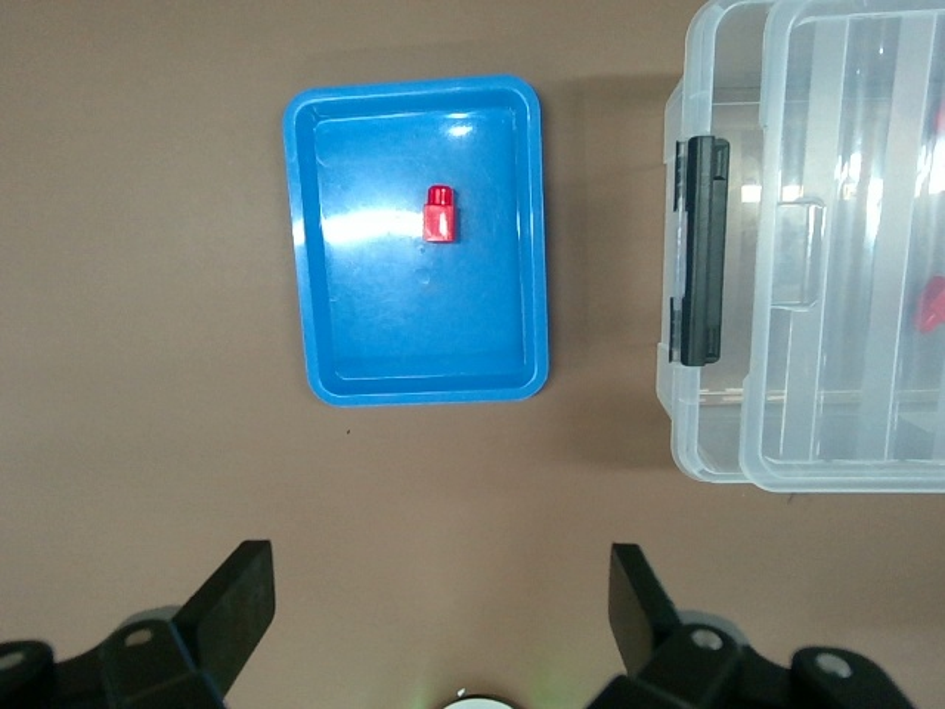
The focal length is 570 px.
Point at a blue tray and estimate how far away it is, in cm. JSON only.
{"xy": [411, 321], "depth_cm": 64.3}
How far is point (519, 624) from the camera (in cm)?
70.6
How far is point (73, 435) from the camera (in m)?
0.69
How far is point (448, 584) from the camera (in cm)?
70.0
